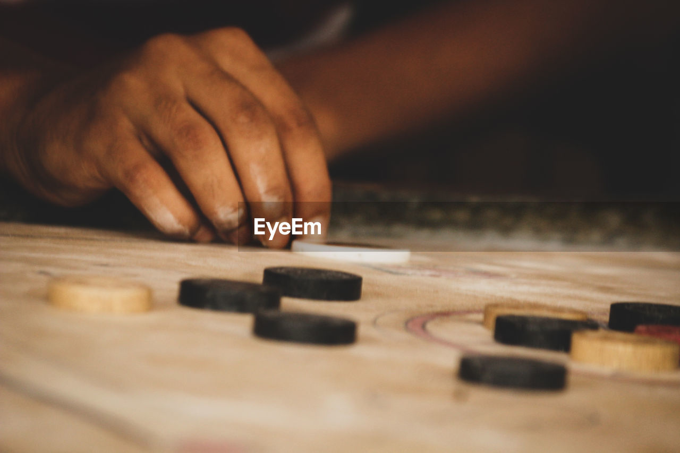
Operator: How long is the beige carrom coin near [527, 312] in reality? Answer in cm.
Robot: 3.1 cm or so.
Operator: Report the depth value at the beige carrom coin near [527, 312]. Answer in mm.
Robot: It's about 316 mm away.
